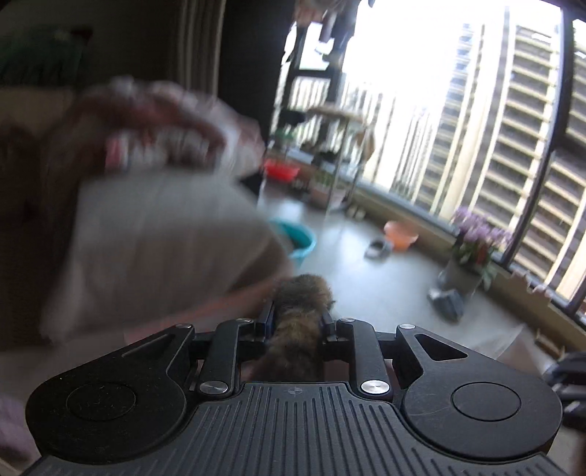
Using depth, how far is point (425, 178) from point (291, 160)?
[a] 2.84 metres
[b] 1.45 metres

b

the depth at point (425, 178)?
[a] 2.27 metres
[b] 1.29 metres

a

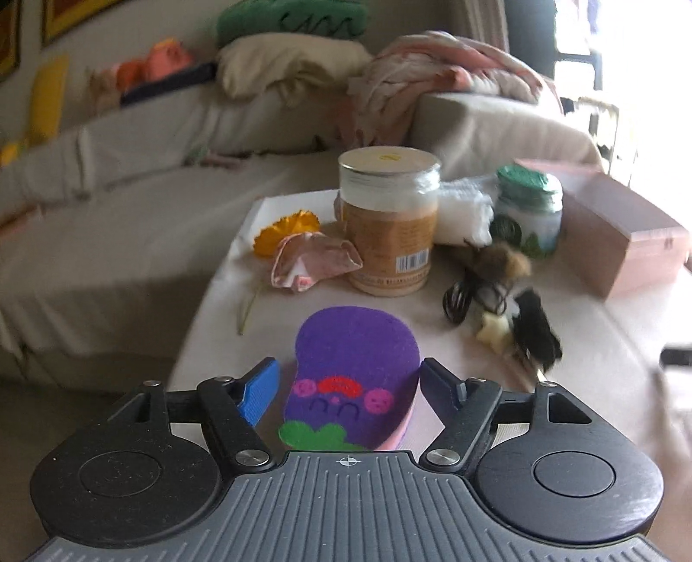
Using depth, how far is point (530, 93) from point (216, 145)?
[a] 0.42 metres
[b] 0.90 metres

b

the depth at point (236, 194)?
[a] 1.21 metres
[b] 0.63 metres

b

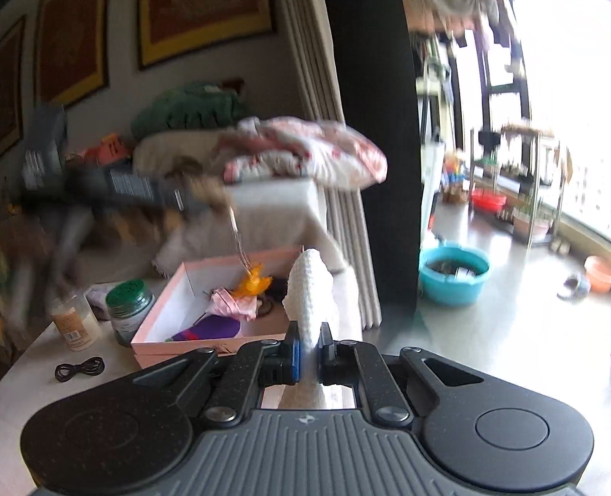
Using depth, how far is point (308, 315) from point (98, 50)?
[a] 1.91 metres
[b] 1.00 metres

a

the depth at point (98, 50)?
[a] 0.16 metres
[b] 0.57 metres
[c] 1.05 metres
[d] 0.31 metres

c

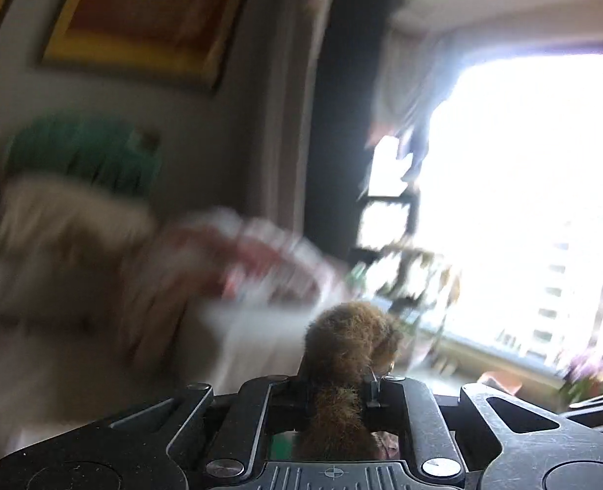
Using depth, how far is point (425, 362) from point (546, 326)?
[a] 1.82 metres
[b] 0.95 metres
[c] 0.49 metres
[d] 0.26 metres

b

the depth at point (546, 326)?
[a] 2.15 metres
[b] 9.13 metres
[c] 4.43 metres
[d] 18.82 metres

a

